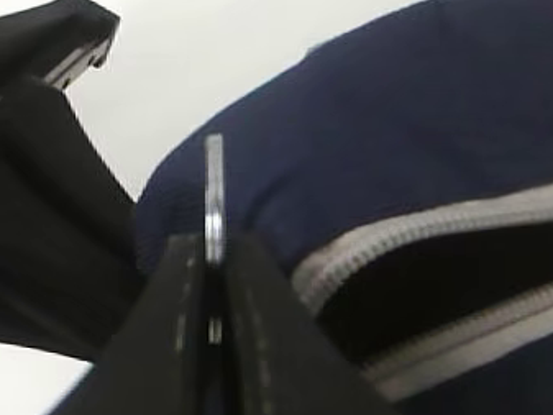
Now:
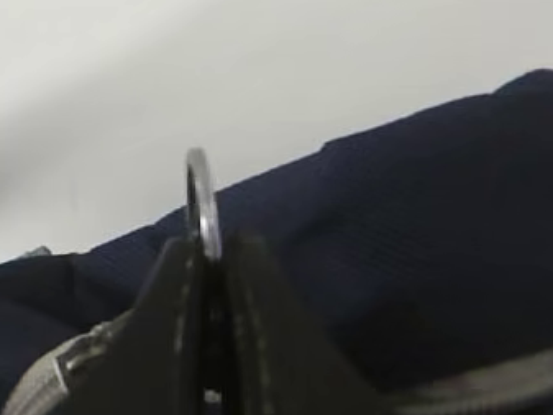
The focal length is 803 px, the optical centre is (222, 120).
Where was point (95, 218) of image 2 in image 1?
hidden
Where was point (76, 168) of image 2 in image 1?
hidden
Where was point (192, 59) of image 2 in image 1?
[155, 44]
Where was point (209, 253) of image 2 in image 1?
on the gripper
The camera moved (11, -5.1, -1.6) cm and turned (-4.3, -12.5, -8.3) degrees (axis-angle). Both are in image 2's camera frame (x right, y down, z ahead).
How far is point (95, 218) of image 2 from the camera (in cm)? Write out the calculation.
In image 1: hidden, so can't triangulate
Depth by eye ≈ 51.4 cm
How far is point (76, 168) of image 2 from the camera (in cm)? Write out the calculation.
In image 1: hidden, so can't triangulate
Depth by eye ≈ 55.8 cm
